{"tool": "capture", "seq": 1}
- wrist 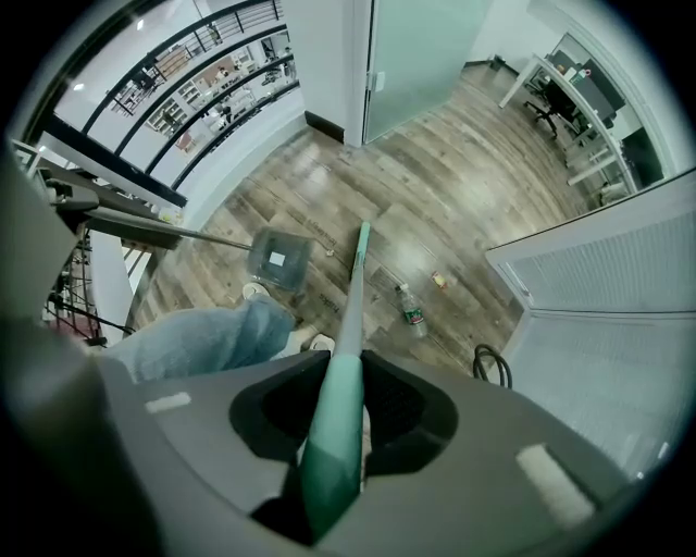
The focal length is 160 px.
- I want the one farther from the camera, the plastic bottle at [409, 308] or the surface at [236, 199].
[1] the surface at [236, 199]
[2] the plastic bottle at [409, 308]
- 1
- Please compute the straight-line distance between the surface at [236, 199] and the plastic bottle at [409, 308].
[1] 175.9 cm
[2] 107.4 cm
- 2
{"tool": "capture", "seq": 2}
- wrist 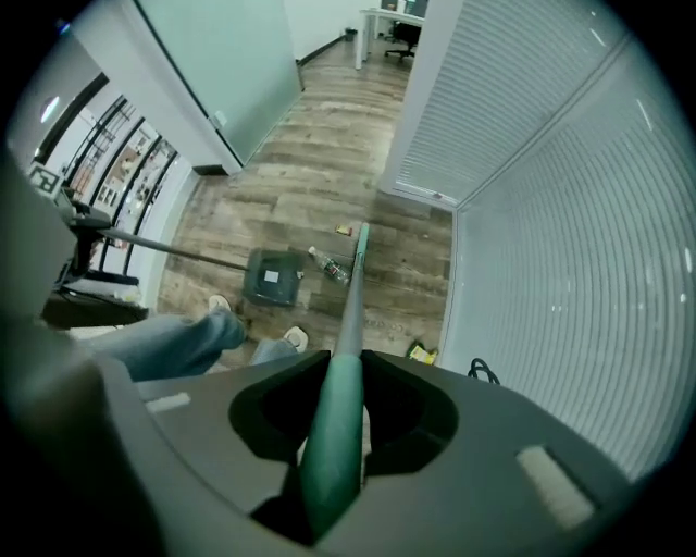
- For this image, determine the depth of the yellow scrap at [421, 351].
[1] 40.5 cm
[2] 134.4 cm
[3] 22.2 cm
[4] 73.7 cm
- 4
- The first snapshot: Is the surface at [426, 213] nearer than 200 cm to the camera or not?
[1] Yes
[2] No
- 1
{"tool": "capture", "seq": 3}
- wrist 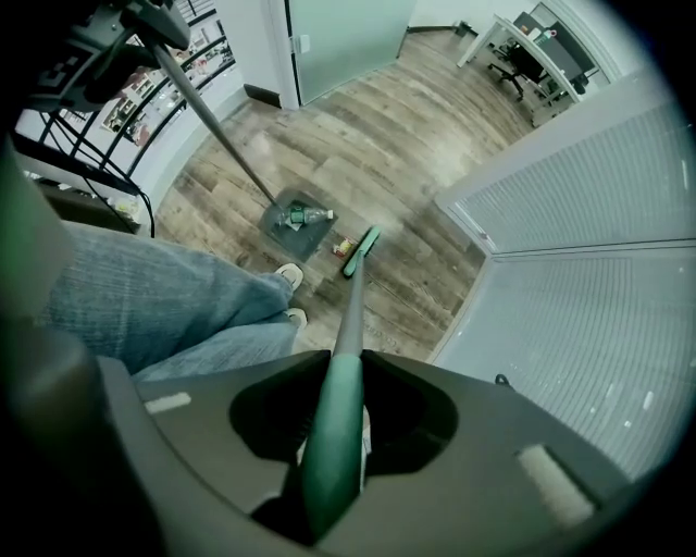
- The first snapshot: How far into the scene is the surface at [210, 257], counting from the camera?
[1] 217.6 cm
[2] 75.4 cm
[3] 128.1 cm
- 2
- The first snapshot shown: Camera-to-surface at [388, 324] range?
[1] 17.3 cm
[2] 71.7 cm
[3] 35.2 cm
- 2
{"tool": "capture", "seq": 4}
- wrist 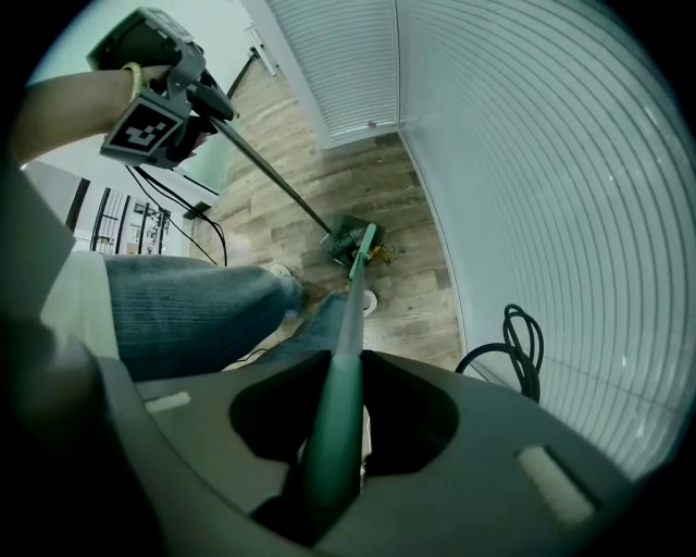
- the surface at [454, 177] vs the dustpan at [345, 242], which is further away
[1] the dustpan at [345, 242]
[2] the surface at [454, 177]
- 1
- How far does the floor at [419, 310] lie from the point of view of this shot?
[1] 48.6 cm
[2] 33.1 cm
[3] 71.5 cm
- 3
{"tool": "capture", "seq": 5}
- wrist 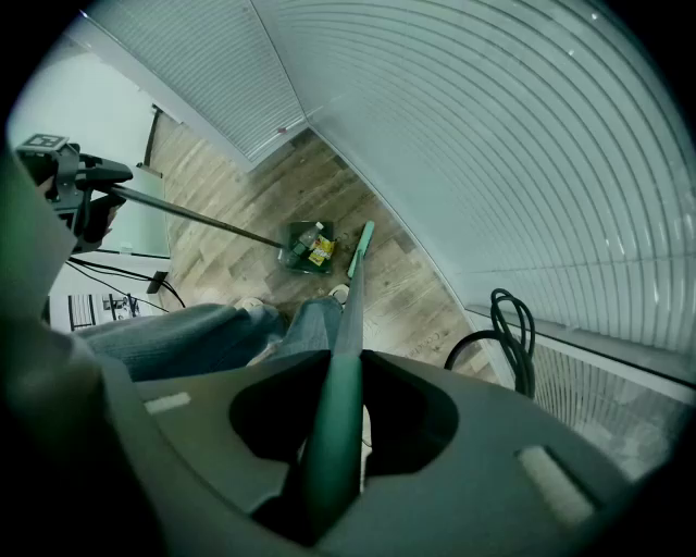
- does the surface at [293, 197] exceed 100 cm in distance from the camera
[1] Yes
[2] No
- 2
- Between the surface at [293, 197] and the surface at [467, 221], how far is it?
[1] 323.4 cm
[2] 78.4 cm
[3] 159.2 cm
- 2
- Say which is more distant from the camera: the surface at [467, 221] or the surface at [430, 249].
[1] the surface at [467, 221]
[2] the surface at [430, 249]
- 2
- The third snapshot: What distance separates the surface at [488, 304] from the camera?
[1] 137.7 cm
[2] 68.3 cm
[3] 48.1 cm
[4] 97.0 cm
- 2
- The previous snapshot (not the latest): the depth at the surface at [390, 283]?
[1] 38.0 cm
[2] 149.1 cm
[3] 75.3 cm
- 3
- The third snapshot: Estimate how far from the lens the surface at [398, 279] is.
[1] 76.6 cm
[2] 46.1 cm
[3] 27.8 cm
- 1
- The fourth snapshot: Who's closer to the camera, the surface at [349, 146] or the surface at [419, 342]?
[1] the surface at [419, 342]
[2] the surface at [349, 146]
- 1
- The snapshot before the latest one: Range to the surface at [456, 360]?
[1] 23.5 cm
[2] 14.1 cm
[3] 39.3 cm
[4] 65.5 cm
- 4
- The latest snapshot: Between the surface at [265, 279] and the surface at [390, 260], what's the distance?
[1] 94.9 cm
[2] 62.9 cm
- 2
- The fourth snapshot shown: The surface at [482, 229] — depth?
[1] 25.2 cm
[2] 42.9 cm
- 2
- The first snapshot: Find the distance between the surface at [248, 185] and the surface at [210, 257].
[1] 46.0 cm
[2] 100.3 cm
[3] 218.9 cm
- 1
